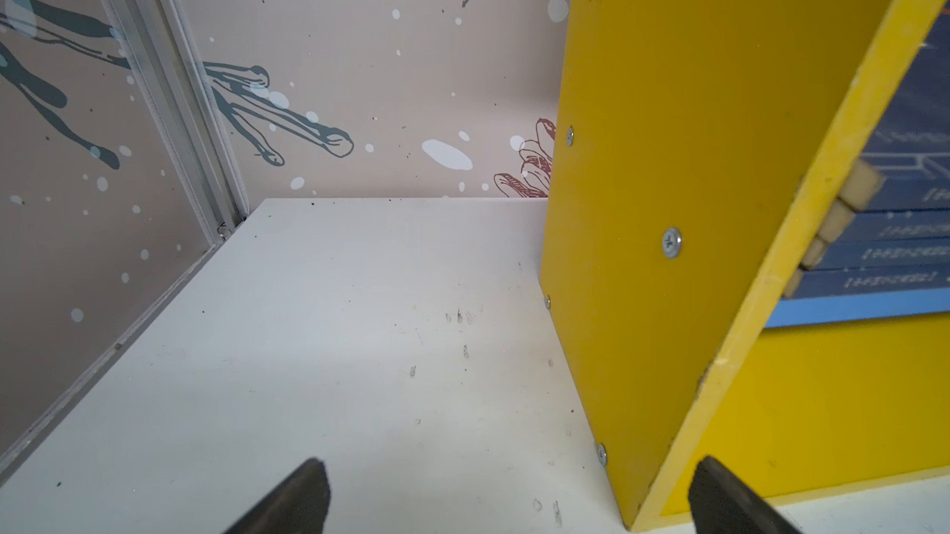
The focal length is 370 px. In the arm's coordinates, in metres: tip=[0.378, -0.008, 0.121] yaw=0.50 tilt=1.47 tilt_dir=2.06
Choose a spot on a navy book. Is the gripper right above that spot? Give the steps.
Navy book: pixel (923, 143)
Spot straight below the gripper: below the picture
Offset right in the picture ≈ 0.105 m
Offset up in the picture ≈ 0.040 m
Picture right, in the arm's axes = (cos(yaw), sin(yaw)) = (cos(0.50), sin(0.50)) = (0.878, 0.479)
Picture up, in the arm's axes = (-sin(yaw), cos(yaw)) = (-0.479, 0.878)
Move = offset right × picture right + offset up × picture up = 0.105 × (0.878, 0.479) + 0.040 × (-0.479, 0.878) = (0.073, 0.085) m
New position = tip + move = (0.378, -0.008) + (0.073, 0.085) = (0.451, 0.077) m
Distance to move = √(0.073² + 0.085²) = 0.112 m
Lined up (within 0.02 m)? 0.112 ≥ 0.02, so no
